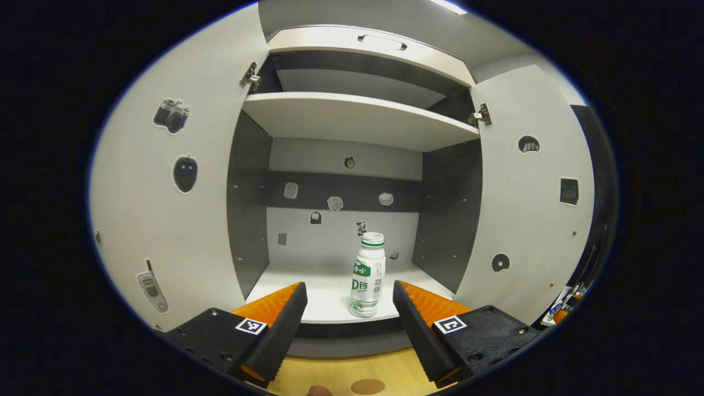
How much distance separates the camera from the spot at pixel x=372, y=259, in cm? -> 26.6 centimeters.
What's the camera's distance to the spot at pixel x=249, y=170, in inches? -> 13.4 inches.
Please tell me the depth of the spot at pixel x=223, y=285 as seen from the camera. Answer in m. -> 0.193 meters.
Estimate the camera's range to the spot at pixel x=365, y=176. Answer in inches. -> 20.7 inches.
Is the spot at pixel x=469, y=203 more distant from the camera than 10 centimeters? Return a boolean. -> True
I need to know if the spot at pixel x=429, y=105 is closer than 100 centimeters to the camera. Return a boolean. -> True
